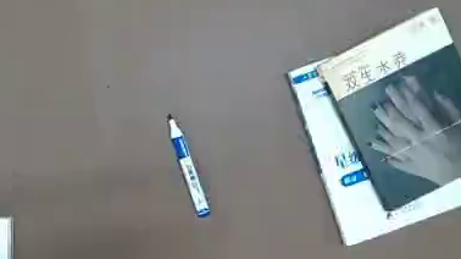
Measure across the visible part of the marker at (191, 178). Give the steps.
Real size: about 13.7 cm
Edge pixels: (169, 115), (205, 216)
Size in the image = sqrt((205 - 169)^2 + (216 - 115)^2) = 107 px
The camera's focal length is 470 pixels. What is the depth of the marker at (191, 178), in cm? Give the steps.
Depth = focal length * real size / size in the image = 470 * 13.7 / 107 = 60.2 cm
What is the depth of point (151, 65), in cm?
60.5
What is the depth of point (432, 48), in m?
0.588
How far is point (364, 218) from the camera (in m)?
0.610
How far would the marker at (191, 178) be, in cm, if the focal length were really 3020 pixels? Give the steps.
Depth = focal length * real size / size in the image = 3020 * 13.7 / 107 = 386.7 cm
